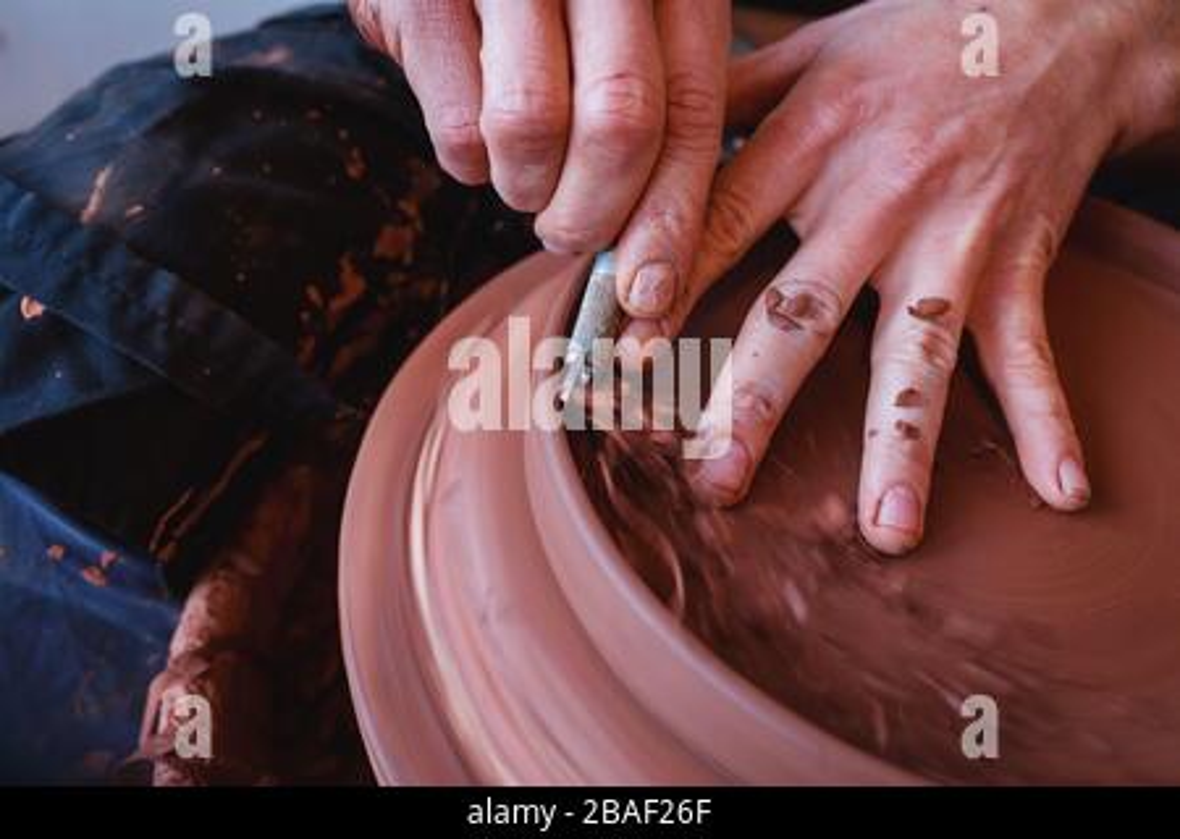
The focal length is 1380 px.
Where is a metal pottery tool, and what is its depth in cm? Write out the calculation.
Position in the image: (591, 326)
Edges: (565, 402), (612, 253)
Apparent span = √((612 − 565)² + (402 − 253)²) = 156 px
Actual span ≈ 3.6 cm
Depth = focal length × actual span ÷ apparent span = 1380 × 3.6 ÷ 156 = 31.8 cm
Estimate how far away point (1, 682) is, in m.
0.411
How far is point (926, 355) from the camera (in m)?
0.329
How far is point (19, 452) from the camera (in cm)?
38.1
